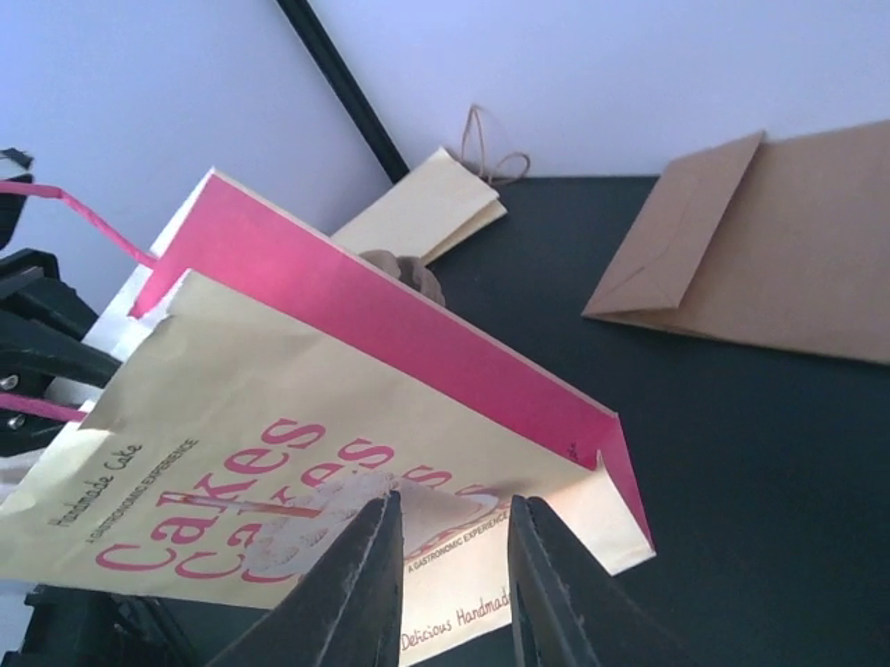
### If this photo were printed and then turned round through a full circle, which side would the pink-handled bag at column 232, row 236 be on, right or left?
Left

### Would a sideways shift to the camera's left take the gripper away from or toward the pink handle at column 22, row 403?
Toward

